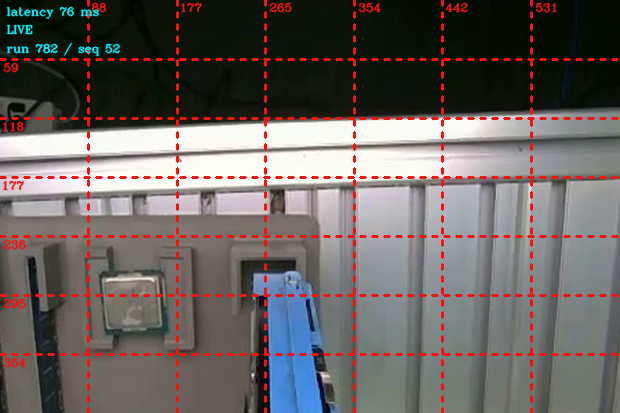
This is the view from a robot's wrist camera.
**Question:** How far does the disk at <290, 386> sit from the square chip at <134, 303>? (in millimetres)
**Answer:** 166 millimeters

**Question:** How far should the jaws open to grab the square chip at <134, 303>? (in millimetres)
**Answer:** 36 millimeters

